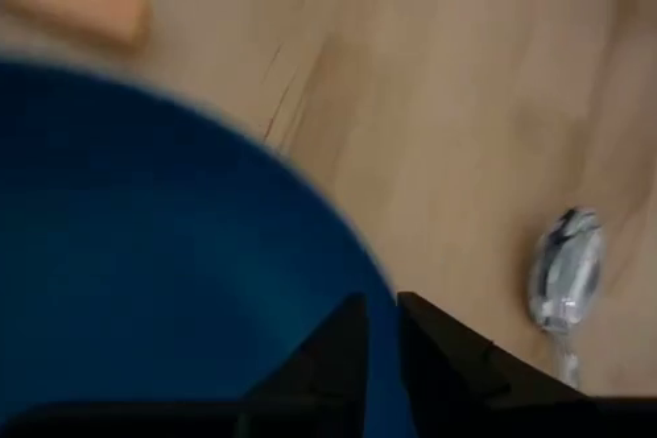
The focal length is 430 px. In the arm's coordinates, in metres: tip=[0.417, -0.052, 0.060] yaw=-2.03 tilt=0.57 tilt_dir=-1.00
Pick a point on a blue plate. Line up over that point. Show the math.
Blue plate: at (141, 261)
Going straight down, the gripper lands at: (336, 311)
Offset right in the picture: about -0.063 m
Offset up in the picture: about 0.016 m
Picture right, in the arm's axes = (cos(yaw), sin(yaw)) = (cos(-2.03), sin(-2.03)) = (-0.443, -0.896)
Picture up, in the arm's axes = (-sin(yaw), cos(yaw)) = (0.896, -0.443)
Move = offset right * picture right + offset up * picture up = -0.063 * (-0.443, -0.896) + 0.016 * (0.896, -0.443) = (0.042, 0.049) m
Target = tip + move = (0.417, -0.052) + (0.042, 0.049) = (0.459, -0.003) m
Length of the move = sqrt(0.042^2 + 0.049^2) = 0.065 m
Lined up before moving (within 0.02 m)? 0.065 >= 0.02, so no
